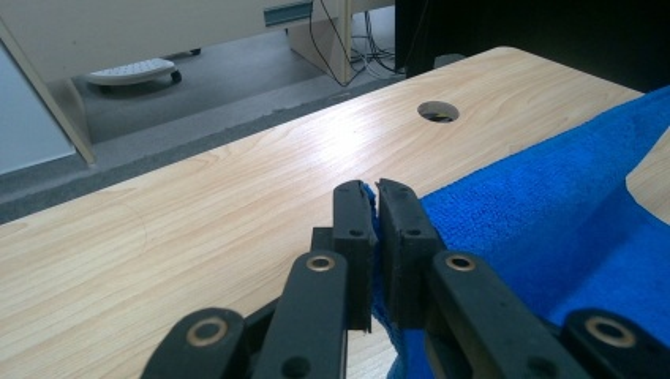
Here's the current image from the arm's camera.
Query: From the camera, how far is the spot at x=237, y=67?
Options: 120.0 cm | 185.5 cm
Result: 185.5 cm
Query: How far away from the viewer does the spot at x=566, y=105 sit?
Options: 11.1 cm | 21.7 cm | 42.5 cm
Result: 42.5 cm
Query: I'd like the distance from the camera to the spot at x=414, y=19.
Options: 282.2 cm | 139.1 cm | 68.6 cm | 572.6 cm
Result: 139.1 cm
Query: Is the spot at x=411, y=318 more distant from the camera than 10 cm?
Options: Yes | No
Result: No
